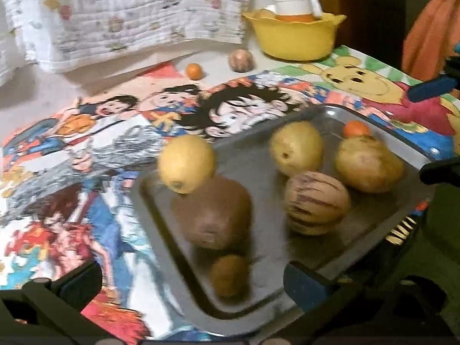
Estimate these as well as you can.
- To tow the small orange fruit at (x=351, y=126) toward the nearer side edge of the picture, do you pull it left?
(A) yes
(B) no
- B
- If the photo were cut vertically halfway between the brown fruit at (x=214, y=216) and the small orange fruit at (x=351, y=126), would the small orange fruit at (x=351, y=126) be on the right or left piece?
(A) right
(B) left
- A
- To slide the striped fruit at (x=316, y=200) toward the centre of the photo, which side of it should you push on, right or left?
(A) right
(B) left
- A
